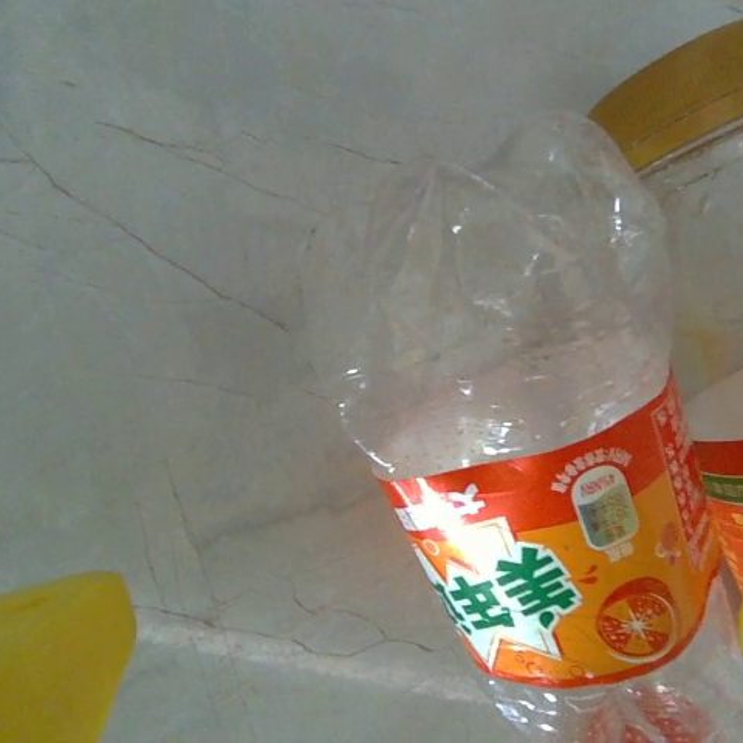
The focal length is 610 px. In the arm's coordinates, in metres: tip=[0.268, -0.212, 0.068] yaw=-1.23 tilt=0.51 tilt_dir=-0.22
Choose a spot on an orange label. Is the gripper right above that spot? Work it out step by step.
Orange label: pixel (568, 558)
Where the gripper would land: (408, 567)
Offset right in the picture: about 0.020 m
Offset up in the picture: about 0.007 m
Picture right, in the arm's axes = (cos(yaw), sin(yaw)) = (cos(-1.23), sin(-1.23)) = (0.334, -0.942)
Picture up, in the arm's axes = (-sin(yaw), cos(yaw)) = (0.942, 0.334)
Move = offset right * picture right + offset up * picture up = 0.020 * (0.334, -0.942) + 0.007 * (0.942, 0.334) = (0.013, -0.017) m
New position = tip + move = (0.268, -0.212) + (0.013, -0.017) = (0.281, -0.229) m
Distance to move = sqrt(0.013^2 + (-0.017)^2) = 0.021 m
Lined up (within 0.02 m)? 0.021 >= 0.02, so no
